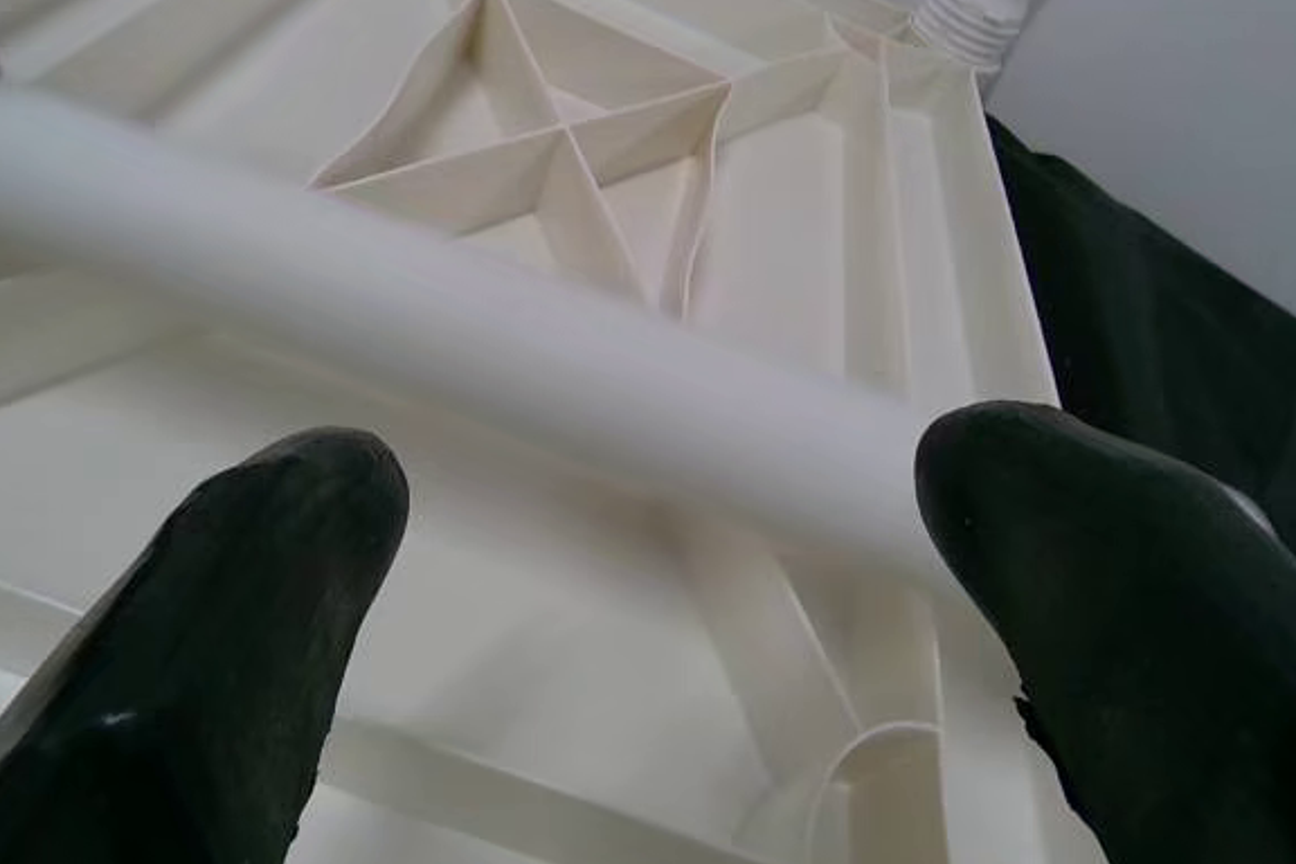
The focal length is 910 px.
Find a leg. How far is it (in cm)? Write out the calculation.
Location: (430, 336)
Opposite edges: (394, 383), (448, 239)
Size in pixels = √((448 - 394)² + (383 - 239)²) = 154 px
Physical size ≈ 2.5 cm
Depth = focal length · physical size / size in pixels = 910 · 2.5 / 154 = 14.8 cm
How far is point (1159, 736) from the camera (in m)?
0.064
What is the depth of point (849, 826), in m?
0.164
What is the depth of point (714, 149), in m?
0.287
